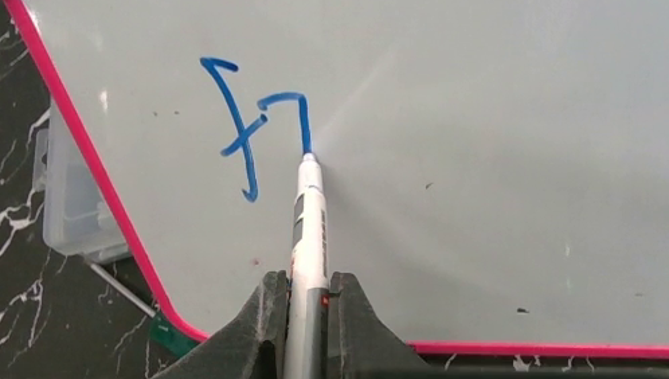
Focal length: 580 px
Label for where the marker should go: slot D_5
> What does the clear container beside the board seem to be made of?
It seems to be made of clear plastic.
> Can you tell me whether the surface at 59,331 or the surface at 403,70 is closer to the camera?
The surface at 403,70
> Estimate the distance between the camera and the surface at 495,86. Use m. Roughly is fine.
Around 0.18 metres
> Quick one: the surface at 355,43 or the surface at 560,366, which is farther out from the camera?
The surface at 560,366
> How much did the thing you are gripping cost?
I can't tell its price from the photo.
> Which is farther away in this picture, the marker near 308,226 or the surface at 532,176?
The surface at 532,176
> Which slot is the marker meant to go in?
The marker is meant to go in slot D_5.
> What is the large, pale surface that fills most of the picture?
A whiteboard
